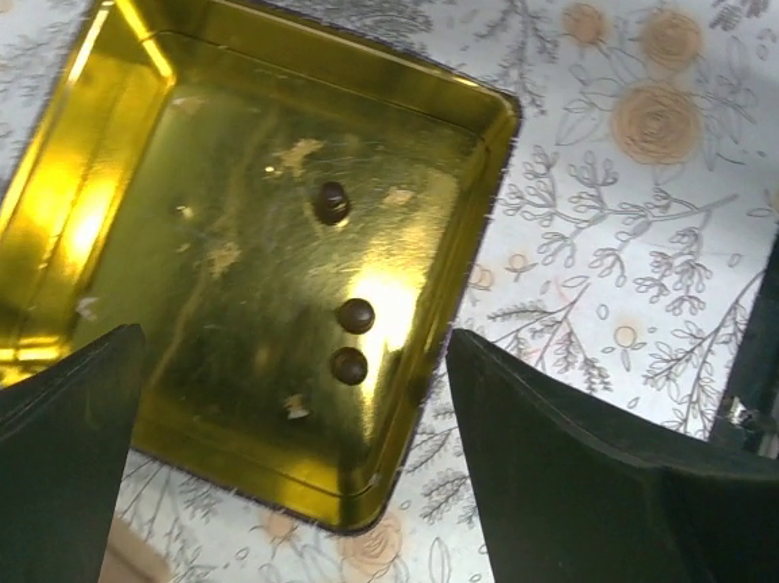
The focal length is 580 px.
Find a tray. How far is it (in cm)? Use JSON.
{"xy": [246, 205], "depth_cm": 26.0}
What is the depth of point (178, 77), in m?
0.269
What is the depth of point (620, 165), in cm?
25.7
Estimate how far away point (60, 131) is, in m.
0.225
